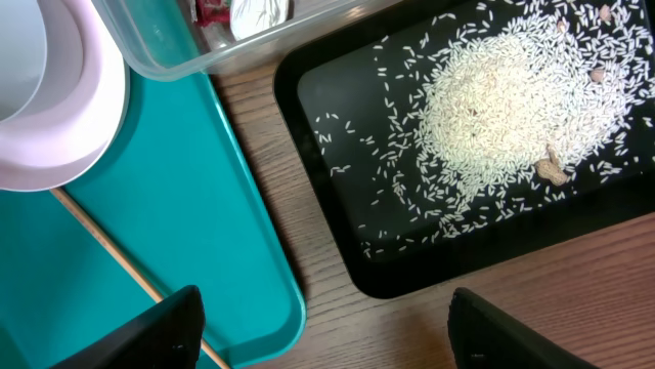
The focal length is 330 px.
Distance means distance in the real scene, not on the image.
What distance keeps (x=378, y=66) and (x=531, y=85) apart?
11.3 centimetres

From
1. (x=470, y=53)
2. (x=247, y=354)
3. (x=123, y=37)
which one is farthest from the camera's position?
(x=247, y=354)

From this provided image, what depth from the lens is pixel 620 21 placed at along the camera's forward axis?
0.752 ft

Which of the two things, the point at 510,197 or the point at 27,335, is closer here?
the point at 510,197

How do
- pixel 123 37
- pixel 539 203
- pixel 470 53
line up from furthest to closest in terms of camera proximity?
pixel 539 203 > pixel 470 53 > pixel 123 37

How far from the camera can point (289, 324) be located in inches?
11.49

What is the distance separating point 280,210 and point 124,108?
14.3 centimetres

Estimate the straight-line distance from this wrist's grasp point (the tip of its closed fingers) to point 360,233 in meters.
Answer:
0.18

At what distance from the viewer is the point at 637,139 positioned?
0.25 metres

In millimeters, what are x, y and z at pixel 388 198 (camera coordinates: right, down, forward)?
(51, 12, 266)

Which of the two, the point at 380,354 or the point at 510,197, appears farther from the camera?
the point at 380,354

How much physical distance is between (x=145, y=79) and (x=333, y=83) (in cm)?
14.6

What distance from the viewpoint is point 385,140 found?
256 mm

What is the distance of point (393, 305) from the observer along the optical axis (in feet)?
0.95

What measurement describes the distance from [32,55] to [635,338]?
21.33 inches

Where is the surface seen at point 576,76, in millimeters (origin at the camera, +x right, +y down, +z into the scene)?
(182, -77, 238)

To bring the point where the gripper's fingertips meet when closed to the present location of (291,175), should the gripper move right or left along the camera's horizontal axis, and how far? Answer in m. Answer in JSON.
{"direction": "left", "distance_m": 0.027}

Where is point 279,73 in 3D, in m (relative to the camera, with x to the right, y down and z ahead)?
(-0.032, -0.078, 0.236)

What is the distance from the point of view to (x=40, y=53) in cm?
25.0

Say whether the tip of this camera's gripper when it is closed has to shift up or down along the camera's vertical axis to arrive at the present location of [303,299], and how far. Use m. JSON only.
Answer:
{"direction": "down", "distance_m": 0.063}

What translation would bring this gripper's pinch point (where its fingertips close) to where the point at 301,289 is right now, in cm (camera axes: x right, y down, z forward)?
(-2.0, 5.8, 19.6)

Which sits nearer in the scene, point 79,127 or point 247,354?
point 79,127

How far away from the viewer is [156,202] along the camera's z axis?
0.28m

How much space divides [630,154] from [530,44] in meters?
0.11

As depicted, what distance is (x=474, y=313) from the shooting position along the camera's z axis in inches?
3.14

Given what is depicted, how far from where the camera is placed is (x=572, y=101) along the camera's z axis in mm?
241

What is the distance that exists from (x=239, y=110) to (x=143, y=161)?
9.1 centimetres
